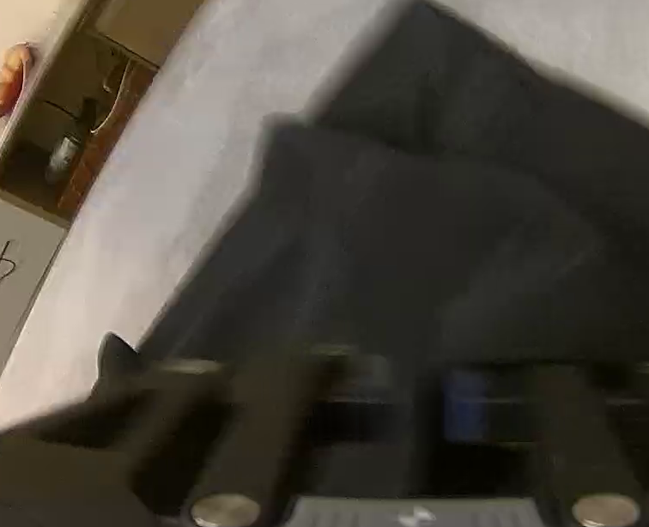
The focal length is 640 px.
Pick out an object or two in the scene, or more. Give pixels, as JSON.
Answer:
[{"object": "trousers", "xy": [500, 177]}]

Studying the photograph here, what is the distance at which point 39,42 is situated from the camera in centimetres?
162.0

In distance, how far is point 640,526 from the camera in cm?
5.3

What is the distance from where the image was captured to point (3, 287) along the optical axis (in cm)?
166.6

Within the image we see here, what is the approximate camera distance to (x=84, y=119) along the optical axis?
1.64 m
